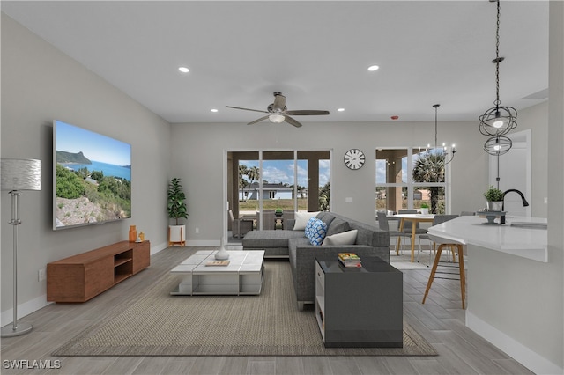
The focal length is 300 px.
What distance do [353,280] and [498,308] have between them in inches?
44.6

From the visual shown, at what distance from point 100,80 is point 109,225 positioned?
2.04 m

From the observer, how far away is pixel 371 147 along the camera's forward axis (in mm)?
6711

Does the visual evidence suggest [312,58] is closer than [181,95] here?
Yes

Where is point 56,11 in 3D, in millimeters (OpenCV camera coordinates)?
(-1993, -1564, 2615)

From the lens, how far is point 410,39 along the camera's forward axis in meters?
3.09

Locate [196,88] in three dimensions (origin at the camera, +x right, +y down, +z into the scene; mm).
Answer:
(-1293, -1507, 4492)

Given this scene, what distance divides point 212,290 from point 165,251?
2974 millimetres

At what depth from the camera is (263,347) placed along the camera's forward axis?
7.36 ft

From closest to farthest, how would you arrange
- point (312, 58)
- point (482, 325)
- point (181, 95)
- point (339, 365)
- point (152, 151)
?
point (339, 365) → point (482, 325) → point (312, 58) → point (181, 95) → point (152, 151)

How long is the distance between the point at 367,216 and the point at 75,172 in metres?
5.53

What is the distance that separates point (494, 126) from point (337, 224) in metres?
2.01

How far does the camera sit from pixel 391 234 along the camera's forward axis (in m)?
5.30

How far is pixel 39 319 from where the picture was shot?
2756 mm

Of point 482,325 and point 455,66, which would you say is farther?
point 455,66

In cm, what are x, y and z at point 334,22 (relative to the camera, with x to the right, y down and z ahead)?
(49, -156, 278)

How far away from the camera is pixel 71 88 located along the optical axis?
352 cm

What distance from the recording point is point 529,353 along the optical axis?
77.1 inches

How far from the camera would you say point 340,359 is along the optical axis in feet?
6.86

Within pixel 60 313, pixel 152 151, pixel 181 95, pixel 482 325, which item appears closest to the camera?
pixel 482 325

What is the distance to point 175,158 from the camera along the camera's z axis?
22.1ft

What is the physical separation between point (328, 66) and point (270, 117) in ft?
4.17

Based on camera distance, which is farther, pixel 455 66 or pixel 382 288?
pixel 455 66
